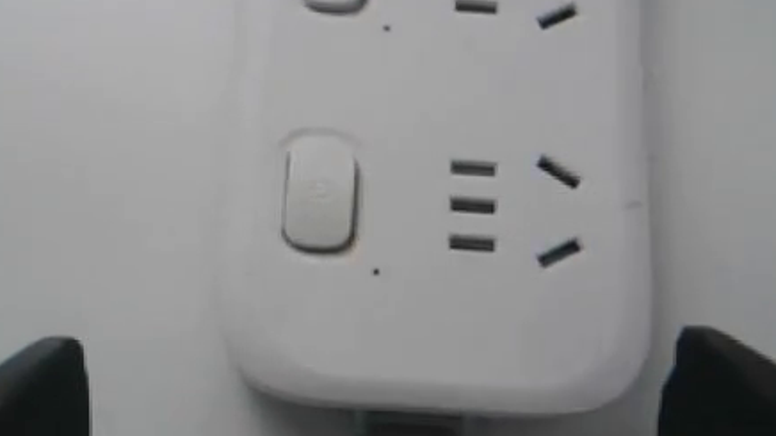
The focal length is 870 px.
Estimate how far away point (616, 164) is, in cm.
14.6
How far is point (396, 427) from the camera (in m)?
0.156
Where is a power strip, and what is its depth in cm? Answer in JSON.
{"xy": [438, 244], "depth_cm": 14.0}
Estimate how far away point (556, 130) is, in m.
0.147
